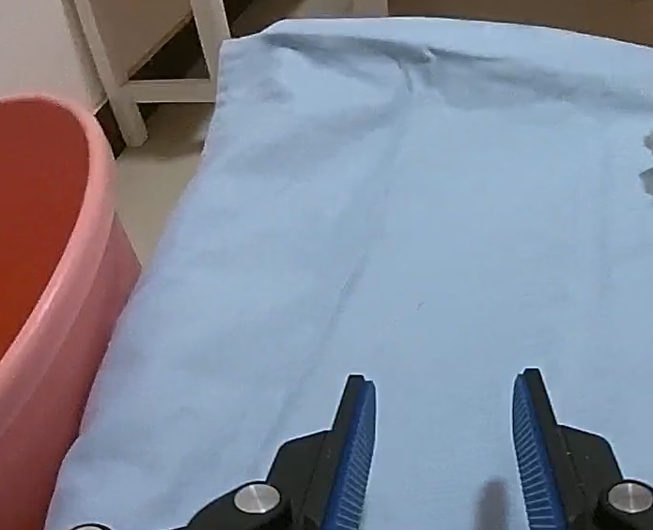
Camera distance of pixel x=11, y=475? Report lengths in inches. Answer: 5.7 in.
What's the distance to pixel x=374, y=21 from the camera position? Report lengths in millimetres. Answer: 273 mm.
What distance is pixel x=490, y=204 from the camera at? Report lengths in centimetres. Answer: 20.2 cm.
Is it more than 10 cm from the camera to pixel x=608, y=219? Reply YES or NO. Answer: YES.
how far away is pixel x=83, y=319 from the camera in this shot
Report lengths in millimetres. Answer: 167 mm.
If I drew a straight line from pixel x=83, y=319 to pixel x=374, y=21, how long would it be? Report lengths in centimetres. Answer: 20.0 cm.
